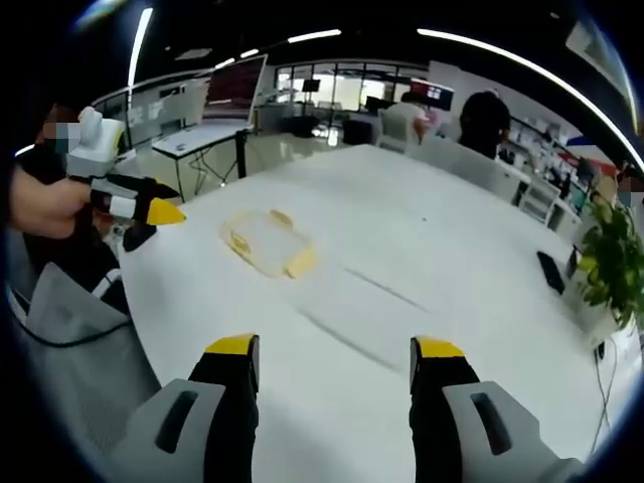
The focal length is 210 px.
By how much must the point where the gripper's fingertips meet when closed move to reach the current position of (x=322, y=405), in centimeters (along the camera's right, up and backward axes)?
(-2.0, -11.0, -4.7)

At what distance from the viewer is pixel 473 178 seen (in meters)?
0.85

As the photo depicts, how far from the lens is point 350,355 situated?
0.22 metres

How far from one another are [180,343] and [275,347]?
0.13 metres

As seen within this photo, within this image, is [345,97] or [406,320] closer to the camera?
[406,320]

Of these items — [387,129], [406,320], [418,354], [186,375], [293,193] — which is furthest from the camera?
[387,129]

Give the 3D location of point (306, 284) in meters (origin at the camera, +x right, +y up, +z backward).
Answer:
(-0.036, -0.057, -0.303)

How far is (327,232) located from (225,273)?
0.20 metres

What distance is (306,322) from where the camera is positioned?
255mm

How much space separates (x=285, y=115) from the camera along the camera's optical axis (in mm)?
4291

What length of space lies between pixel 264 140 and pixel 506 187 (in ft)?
14.46

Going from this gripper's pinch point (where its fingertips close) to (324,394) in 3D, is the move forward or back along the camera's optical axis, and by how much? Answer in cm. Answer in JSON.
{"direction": "forward", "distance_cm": 5.6}

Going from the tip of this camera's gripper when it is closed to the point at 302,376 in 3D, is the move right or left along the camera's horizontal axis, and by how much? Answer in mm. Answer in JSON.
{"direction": "left", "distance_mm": 43}

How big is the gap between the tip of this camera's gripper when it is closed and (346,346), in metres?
0.12

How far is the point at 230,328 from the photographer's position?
232 mm

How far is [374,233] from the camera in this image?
1.361 feet

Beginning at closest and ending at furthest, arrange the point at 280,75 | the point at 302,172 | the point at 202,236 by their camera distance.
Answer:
the point at 202,236 < the point at 302,172 < the point at 280,75

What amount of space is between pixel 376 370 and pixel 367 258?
0.19 metres

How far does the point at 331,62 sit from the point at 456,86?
122.03 inches

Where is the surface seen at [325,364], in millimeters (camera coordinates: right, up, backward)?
(-6, -134, -213)

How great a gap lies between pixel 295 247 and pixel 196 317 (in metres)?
0.20

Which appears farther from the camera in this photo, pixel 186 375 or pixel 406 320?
pixel 406 320

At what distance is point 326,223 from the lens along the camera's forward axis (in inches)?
16.80

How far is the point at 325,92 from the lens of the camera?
169.01 inches

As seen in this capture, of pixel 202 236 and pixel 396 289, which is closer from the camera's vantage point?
pixel 396 289

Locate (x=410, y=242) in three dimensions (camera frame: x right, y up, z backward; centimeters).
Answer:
(15.7, 0.6, -40.5)

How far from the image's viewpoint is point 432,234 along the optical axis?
43.3 centimetres
